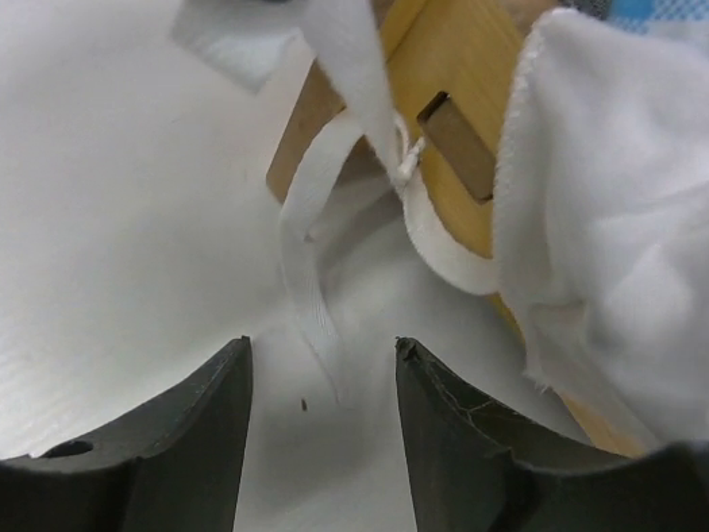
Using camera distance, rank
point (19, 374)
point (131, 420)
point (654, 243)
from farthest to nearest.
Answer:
point (19, 374) → point (131, 420) → point (654, 243)

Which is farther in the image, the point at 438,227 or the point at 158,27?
the point at 158,27

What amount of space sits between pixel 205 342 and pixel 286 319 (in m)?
0.025

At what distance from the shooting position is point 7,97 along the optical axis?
0.145 m

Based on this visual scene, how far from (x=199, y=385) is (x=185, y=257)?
0.188ft

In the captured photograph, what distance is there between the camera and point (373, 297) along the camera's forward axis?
0.547ft

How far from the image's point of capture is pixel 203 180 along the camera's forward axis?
157mm

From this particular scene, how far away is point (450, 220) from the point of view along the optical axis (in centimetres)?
11.0

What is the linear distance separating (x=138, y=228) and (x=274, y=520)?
92 mm

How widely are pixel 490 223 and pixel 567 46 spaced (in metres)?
0.042

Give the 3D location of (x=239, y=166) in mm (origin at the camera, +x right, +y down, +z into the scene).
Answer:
(-35, -30, 161)

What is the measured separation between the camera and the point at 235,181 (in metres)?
0.160

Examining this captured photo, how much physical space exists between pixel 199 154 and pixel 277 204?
28mm

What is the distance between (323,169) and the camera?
0.378 ft

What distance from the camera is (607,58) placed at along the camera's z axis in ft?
0.195

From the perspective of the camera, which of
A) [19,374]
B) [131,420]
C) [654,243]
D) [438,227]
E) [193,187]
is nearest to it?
[654,243]

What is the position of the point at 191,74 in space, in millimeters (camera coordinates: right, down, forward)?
(-50, -59, 162)

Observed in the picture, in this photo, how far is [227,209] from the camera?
15.8cm

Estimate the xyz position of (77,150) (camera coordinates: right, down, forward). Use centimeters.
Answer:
(-7.9, -3.3, 14.8)

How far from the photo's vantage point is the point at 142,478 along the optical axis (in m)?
0.060

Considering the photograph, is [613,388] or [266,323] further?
[266,323]
